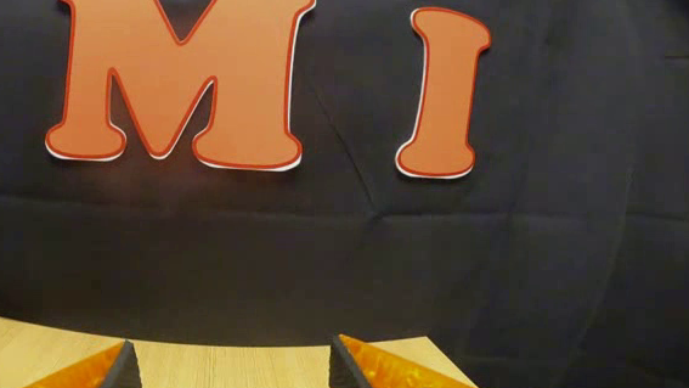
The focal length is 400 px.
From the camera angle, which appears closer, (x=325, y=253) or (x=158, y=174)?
(x=158, y=174)

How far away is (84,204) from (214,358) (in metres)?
0.379

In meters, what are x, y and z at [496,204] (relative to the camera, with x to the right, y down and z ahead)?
(0.293, 0.026, 0.699)

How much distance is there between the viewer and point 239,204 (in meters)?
0.545

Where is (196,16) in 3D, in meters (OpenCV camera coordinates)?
(-0.184, -0.273, 0.442)

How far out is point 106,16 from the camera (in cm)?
39.8

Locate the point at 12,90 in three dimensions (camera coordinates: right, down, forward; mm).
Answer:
(-462, -171, 383)

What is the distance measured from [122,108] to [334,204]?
13.77 inches

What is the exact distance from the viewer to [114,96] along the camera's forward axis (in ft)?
1.438

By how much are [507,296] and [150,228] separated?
0.742 metres

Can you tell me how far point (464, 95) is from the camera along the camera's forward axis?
23.84 inches

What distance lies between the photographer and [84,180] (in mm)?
461

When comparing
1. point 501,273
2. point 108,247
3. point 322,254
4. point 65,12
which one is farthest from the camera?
point 501,273

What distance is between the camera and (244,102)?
0.495 m

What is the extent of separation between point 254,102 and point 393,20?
10.20 inches

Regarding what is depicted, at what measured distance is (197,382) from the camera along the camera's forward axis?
20.72 inches

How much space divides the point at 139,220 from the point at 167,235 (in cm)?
4.9

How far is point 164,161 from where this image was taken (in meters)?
0.490

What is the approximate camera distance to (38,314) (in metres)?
0.511

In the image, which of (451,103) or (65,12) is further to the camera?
(451,103)

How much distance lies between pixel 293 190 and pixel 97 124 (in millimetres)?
302

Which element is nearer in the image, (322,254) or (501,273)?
(322,254)

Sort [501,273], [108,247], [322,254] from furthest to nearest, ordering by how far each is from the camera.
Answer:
[501,273]
[322,254]
[108,247]
